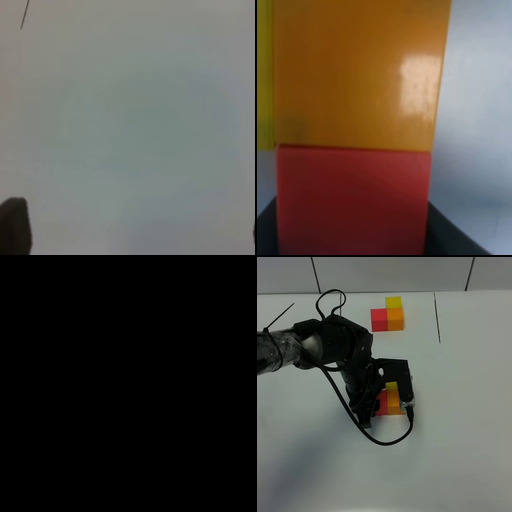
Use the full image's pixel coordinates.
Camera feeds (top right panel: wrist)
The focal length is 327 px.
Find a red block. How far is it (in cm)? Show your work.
Pixel: (352, 196)
Opposite edges: (277, 200), (427, 200)
Span in the image = 427 - 277 = 150 px
Real span ~ 3.6 cm
Depth = focal length * real span / span in the image = 327 * 3.6 / 150 = 7.8 cm
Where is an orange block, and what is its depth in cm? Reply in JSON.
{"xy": [355, 71], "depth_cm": 7.3}
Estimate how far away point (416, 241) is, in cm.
8.2
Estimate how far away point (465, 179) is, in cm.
12.1
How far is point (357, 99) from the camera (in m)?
0.075
